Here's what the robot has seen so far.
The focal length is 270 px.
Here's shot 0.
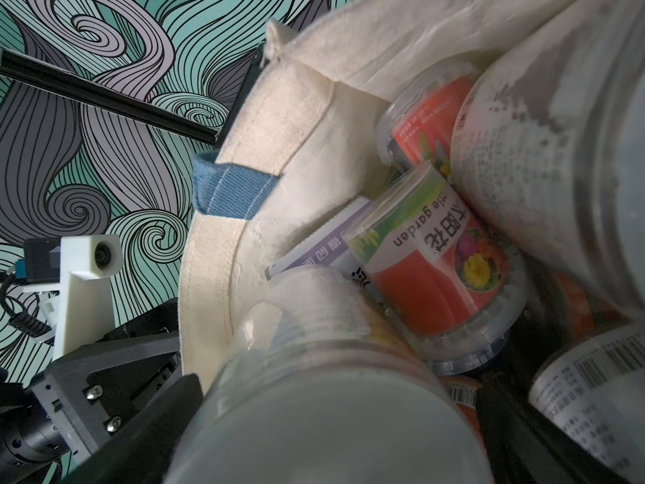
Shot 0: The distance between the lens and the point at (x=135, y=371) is 7.4 inches.
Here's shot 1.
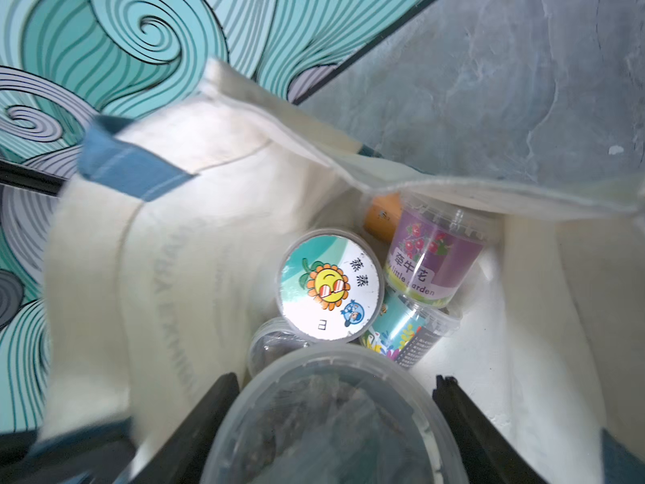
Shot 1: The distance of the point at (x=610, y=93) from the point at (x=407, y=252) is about 8.5 inches.
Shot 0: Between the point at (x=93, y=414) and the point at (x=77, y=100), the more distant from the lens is the point at (x=77, y=100).
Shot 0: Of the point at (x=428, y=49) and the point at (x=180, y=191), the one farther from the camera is the point at (x=180, y=191).
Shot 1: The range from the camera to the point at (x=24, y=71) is 16.8 inches.
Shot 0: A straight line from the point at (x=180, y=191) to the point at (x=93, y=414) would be 23.5 inches long.
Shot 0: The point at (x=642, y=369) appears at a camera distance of 3.1 inches.
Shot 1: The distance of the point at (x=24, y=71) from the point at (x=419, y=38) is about 22.2 inches.
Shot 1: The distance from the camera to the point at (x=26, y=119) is 19.6 inches.
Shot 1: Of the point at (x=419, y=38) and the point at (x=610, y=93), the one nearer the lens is the point at (x=610, y=93).
